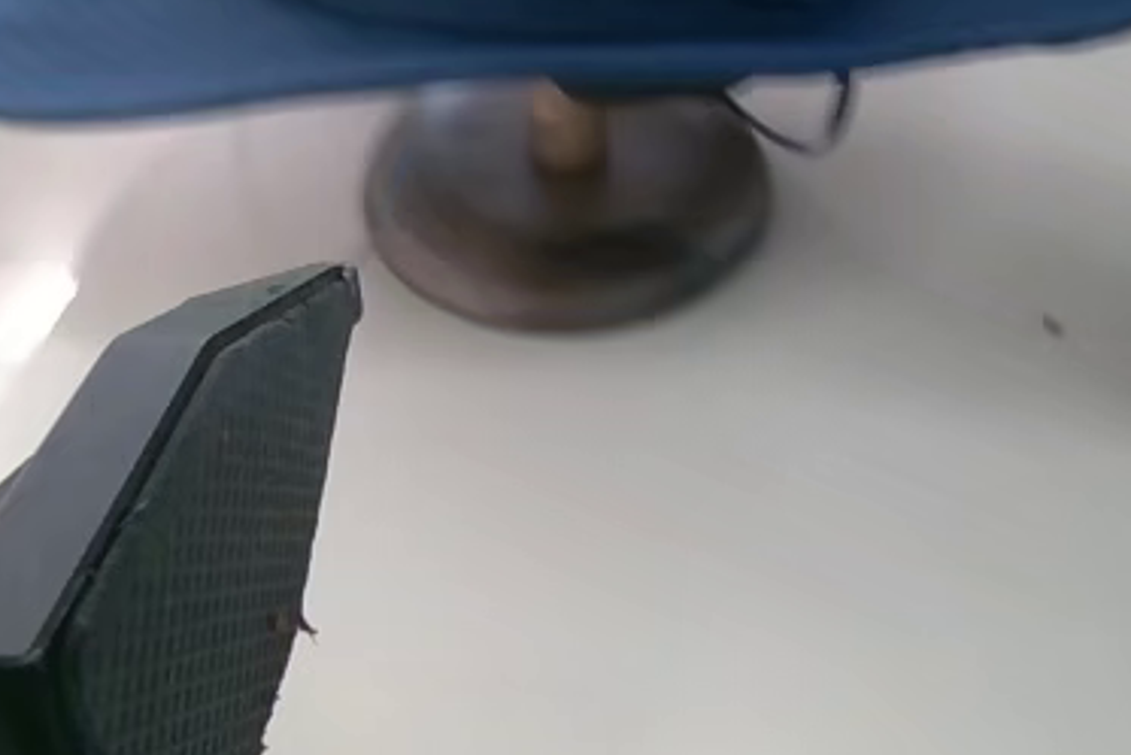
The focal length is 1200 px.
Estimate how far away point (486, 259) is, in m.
0.386
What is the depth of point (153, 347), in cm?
7.8
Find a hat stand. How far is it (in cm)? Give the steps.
Position in the image: (538, 210)
Endpoints: (365, 206), (768, 206)
Apparent size = 768 - 365 = 403 px
Physical size ~ 13.7 cm
Distance from the camera = focal length * physical size / apparent size = 1200 * 13.7 / 403 = 40.8 cm
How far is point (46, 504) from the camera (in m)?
0.065
